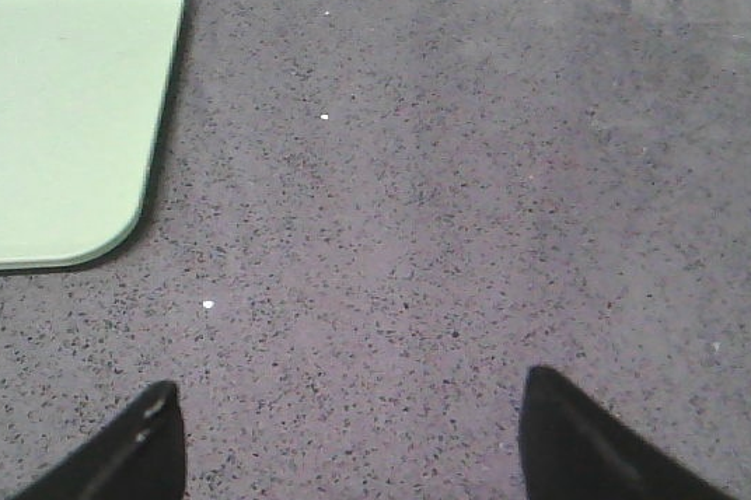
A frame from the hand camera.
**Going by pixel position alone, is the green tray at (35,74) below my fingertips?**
no

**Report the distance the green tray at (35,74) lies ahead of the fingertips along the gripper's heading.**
13.8 inches

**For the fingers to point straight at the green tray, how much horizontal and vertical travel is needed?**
left 8.0 inches and up 0.5 inches

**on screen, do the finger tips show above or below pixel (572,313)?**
below

